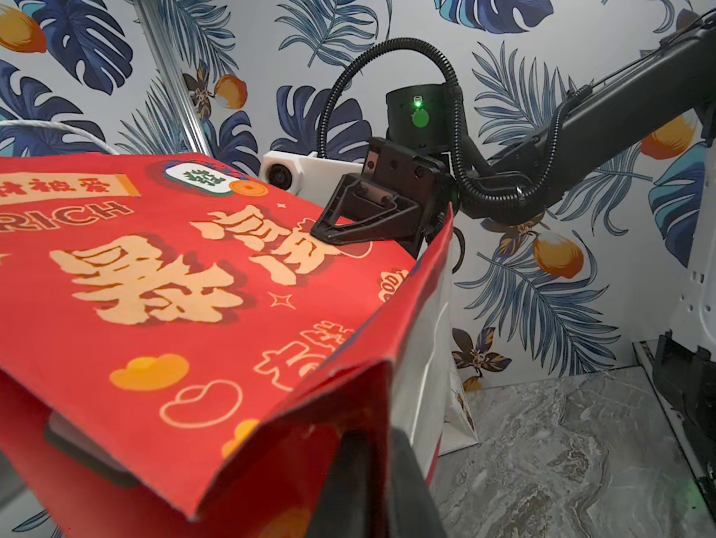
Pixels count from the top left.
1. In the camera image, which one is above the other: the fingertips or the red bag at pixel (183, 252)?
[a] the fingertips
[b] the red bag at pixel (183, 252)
b
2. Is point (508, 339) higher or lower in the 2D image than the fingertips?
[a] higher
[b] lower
a
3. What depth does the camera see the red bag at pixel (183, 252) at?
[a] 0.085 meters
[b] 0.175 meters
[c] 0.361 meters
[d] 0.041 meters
b
